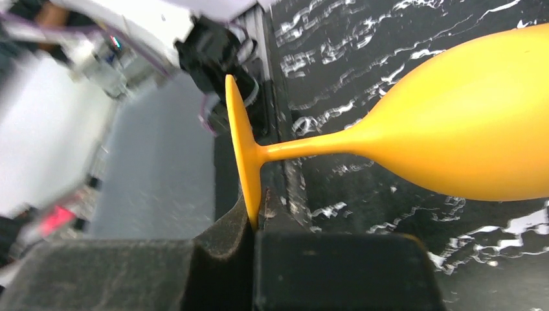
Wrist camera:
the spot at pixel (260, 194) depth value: 11.5 centimeters.
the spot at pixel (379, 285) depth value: 3.0 centimeters.
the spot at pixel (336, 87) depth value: 39.6 centimeters.
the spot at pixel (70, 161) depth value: 209.9 centimeters.
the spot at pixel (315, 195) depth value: 33.3 centimeters.
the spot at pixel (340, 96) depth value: 38.3 centimeters.
